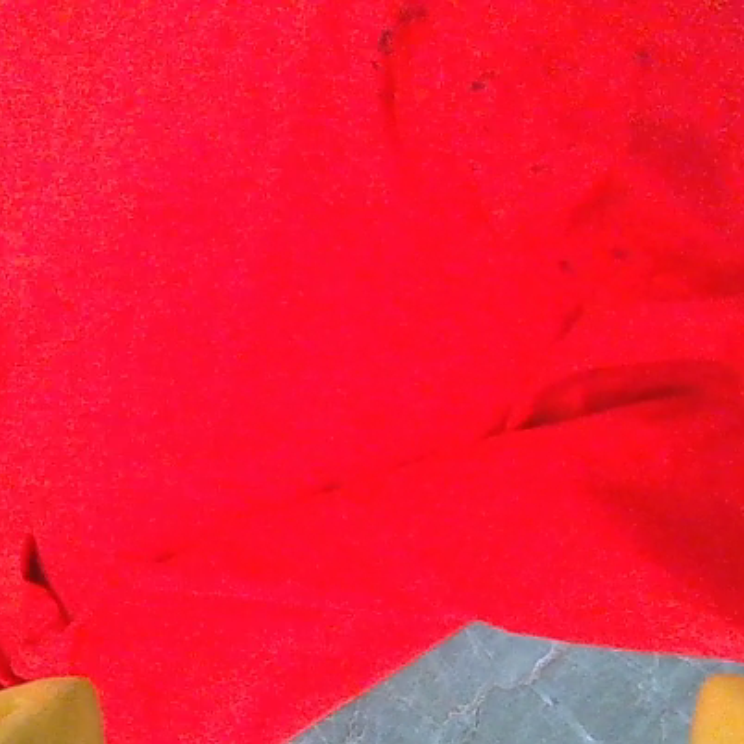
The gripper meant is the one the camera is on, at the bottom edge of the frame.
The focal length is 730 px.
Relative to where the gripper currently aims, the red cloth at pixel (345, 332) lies 0.6in to the left and 0.1in up.
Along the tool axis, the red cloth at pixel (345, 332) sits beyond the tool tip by 5.8in.
